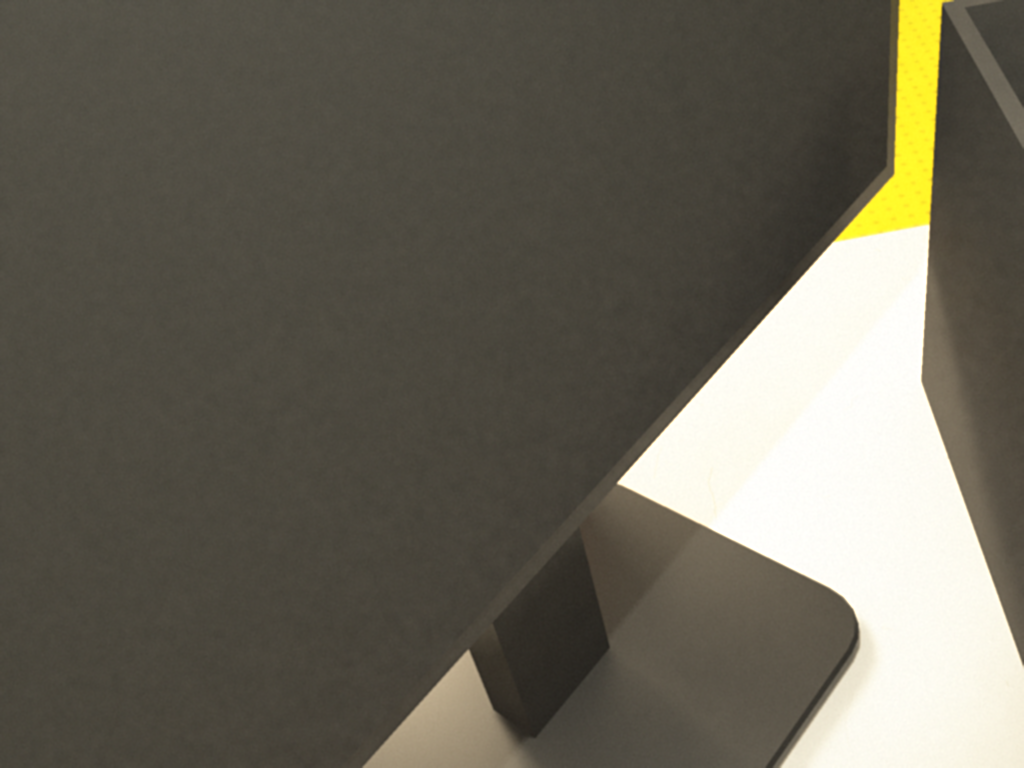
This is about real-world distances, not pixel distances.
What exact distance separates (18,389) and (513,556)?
0.710ft

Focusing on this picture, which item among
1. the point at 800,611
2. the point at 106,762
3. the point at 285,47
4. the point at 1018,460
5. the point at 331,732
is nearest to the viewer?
the point at 285,47

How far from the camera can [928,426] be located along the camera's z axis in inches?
24.06

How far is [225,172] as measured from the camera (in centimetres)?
27.6

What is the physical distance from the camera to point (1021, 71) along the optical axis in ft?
1.632

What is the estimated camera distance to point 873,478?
23.42 inches

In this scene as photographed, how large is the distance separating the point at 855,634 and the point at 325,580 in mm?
273

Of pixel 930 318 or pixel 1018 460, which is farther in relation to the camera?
pixel 930 318

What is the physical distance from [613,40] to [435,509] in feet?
0.523

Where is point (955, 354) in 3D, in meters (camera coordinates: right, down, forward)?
(0.205, -0.014, 0.547)

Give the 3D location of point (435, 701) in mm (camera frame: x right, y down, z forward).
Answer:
(-35, 145, 542)

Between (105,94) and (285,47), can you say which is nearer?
(105,94)

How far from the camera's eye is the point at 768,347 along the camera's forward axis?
675 mm

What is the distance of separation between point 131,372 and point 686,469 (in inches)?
15.53

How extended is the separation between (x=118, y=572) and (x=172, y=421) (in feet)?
0.133

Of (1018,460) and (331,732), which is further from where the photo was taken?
(1018,460)

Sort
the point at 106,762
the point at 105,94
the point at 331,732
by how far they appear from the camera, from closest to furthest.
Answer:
the point at 105,94, the point at 106,762, the point at 331,732

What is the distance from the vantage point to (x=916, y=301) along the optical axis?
67.7cm

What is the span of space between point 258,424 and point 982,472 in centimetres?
35.3

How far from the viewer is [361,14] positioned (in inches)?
11.42

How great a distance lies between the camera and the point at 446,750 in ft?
1.718

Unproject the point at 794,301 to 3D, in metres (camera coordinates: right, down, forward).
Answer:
(0.166, -0.049, 0.697)

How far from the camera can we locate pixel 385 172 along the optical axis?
31.5 cm
